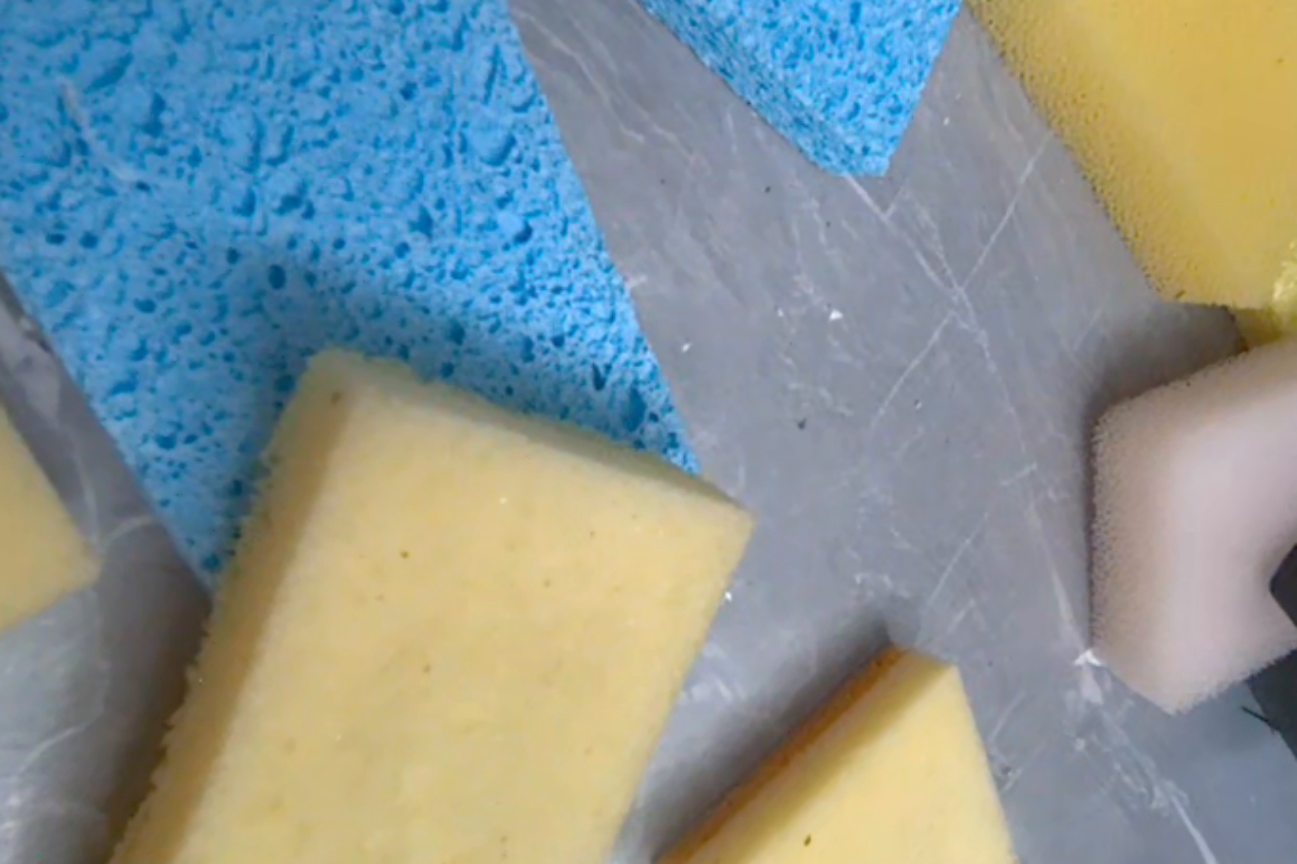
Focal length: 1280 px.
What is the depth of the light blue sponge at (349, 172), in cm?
16.7
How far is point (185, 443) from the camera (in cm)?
16.9
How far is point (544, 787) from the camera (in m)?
0.193
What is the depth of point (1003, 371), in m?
0.293
